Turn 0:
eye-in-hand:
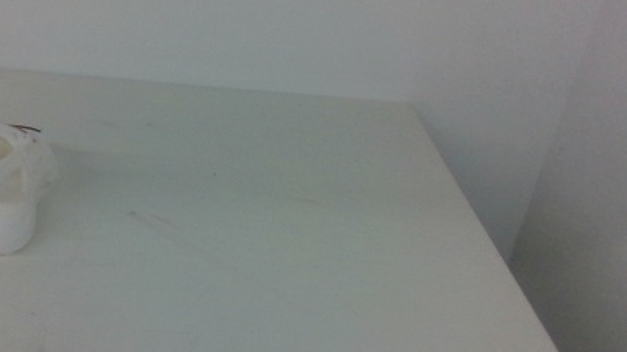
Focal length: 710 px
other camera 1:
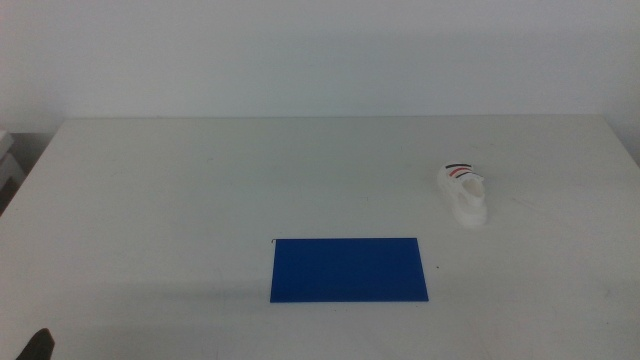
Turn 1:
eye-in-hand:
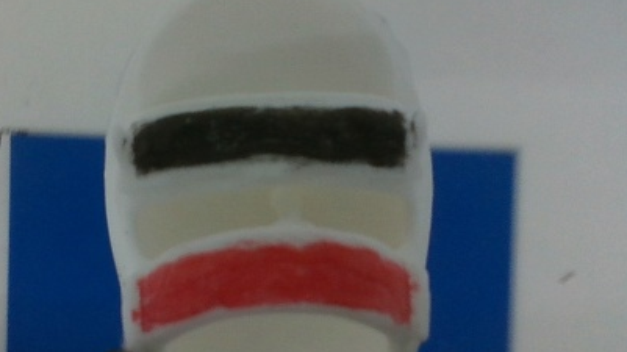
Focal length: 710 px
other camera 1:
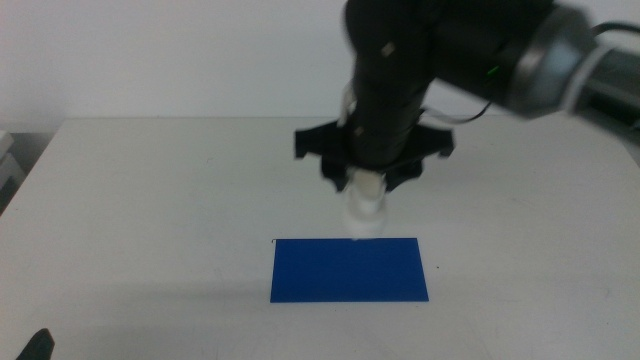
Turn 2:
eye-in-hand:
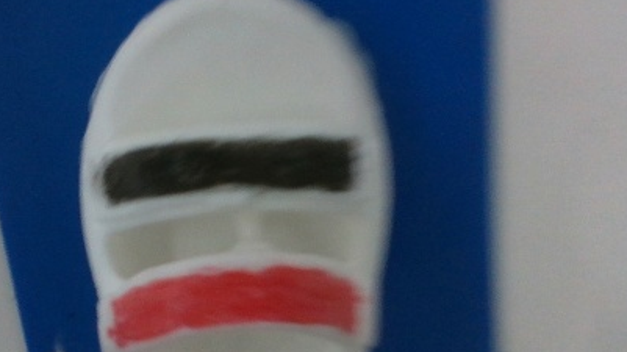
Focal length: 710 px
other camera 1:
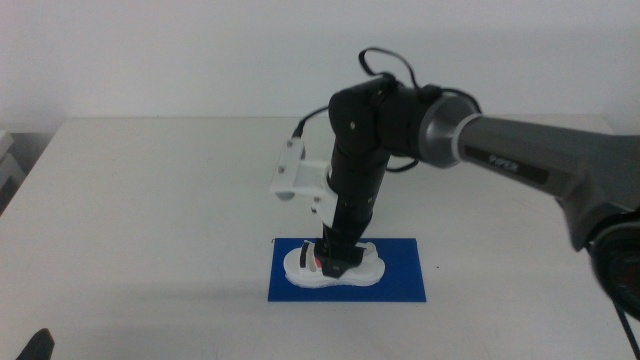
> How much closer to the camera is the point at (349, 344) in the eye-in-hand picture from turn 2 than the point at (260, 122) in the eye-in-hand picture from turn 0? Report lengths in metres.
0.479 m
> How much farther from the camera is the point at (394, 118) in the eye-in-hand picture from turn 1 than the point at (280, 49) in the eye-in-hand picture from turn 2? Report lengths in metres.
0.119 m
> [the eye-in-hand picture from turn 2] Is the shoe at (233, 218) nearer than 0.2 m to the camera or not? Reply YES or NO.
YES
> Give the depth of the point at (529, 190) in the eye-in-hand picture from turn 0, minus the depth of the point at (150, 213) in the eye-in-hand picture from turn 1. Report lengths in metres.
0.640 m
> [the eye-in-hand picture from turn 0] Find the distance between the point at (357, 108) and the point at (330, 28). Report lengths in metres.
0.077 m
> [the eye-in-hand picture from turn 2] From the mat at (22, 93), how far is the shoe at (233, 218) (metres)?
0.061 m
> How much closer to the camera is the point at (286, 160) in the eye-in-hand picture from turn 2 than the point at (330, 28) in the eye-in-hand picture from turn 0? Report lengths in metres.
0.515 m
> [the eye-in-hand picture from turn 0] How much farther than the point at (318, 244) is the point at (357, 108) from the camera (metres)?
0.211 m
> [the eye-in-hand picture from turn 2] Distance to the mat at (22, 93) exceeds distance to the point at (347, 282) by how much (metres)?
0.025 m
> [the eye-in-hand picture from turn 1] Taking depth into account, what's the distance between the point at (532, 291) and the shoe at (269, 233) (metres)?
0.196 m
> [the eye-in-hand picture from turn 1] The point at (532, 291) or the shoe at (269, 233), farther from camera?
the point at (532, 291)
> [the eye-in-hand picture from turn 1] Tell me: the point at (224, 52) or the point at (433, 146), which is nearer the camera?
the point at (224, 52)
